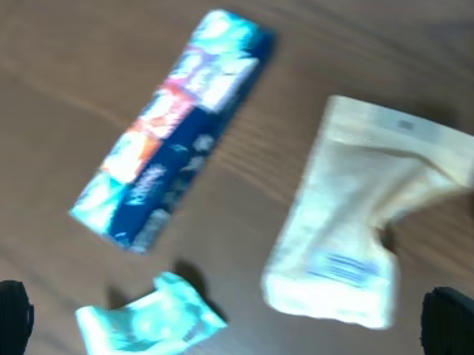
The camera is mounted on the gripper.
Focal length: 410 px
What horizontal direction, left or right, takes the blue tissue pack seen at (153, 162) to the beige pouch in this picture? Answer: right
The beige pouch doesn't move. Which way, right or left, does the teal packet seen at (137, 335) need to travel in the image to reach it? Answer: right
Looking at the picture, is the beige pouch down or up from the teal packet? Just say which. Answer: up
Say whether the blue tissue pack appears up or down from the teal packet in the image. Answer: up
